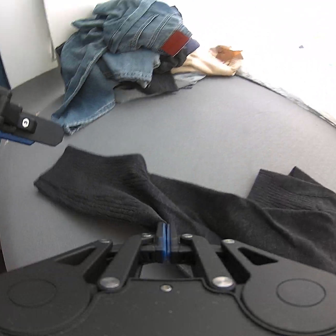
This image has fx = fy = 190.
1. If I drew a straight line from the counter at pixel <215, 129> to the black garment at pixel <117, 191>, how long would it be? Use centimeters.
22.3 cm
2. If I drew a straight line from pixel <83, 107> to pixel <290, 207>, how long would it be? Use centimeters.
50.0 cm
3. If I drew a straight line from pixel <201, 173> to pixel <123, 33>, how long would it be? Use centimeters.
40.1 cm
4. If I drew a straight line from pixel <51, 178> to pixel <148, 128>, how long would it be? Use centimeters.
19.9 cm
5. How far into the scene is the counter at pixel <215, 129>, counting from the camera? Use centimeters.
34.9 cm
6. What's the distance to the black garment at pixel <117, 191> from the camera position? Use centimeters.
20.9 cm
